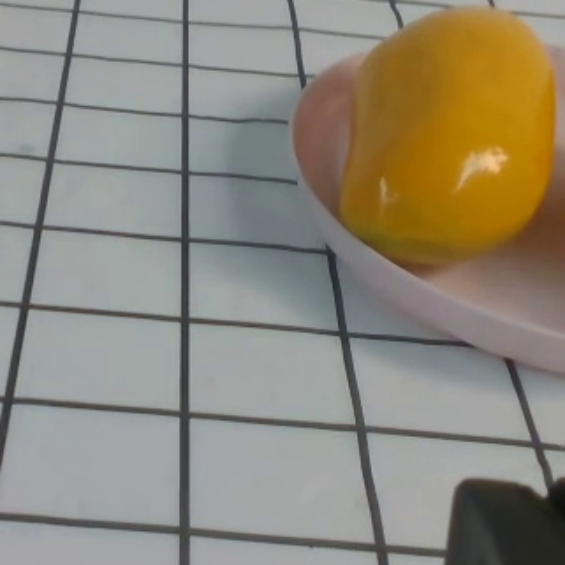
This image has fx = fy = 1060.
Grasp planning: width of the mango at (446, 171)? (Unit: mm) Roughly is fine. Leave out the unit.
59

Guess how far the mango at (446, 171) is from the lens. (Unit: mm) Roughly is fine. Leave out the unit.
306

